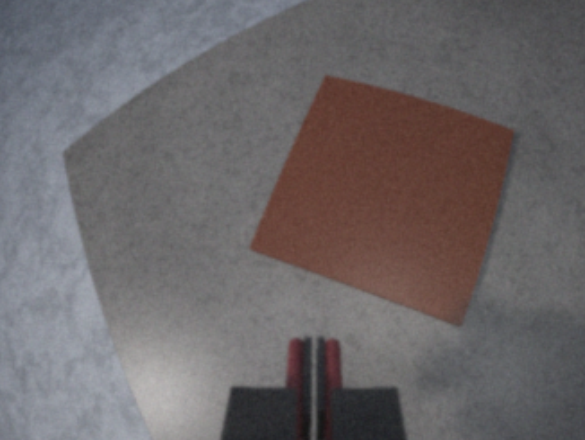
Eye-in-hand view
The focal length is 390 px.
> Let me know the depth of the point at [440, 31]. (Unit: cm)
21.2 cm.
> Let me know the depth of the tile at pixel [388, 196]. (Unit: cm)
18.0 cm.
> Let me know the depth of the point at [548, 254]. (Unit: cm)
16.1 cm.
> Let me know the depth of the point at [571, 365]. (Unit: cm)
14.2 cm.
> Let me know the depth of the point at [227, 378]. (Unit: cm)
17.6 cm.
